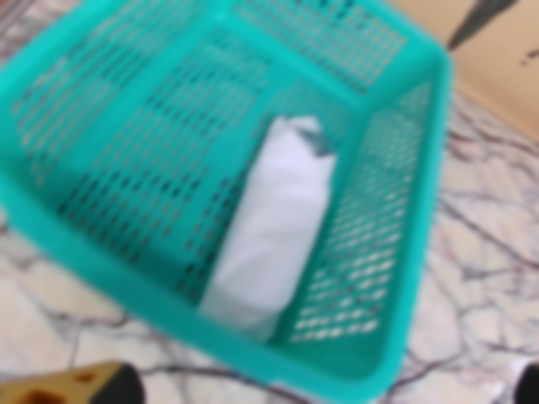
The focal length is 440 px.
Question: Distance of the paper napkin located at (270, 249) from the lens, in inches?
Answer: About 11.5 inches from the camera.

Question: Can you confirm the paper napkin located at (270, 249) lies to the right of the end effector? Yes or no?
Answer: no

